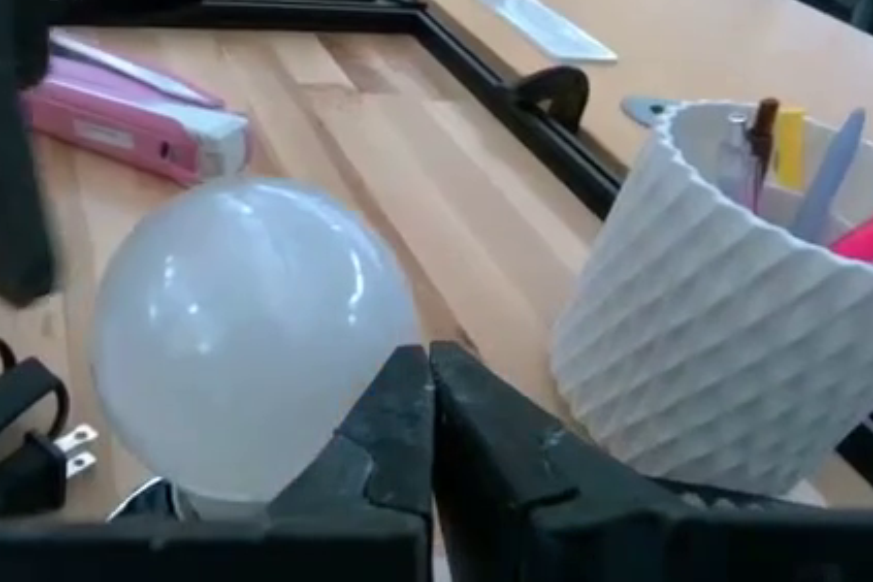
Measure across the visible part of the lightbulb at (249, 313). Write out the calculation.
True size ≈ 5.6 cm
Edges: (131, 449), (342, 208)
Size in pixels = √((342 − 131)² + (449 − 208)²) = 320 px
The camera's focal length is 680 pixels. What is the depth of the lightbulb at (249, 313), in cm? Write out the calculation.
Distance = focal length × true size ÷ size in pixels = 680 × 5.6 ÷ 320 = 11.9 cm
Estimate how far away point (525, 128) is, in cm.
48.3
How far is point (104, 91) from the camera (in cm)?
36.7
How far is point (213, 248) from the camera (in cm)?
11.6
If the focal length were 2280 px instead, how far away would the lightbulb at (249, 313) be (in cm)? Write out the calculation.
Distance = focal length × true size ÷ size in pixels = 2280 × 5.6 ÷ 320 = 39.9 cm
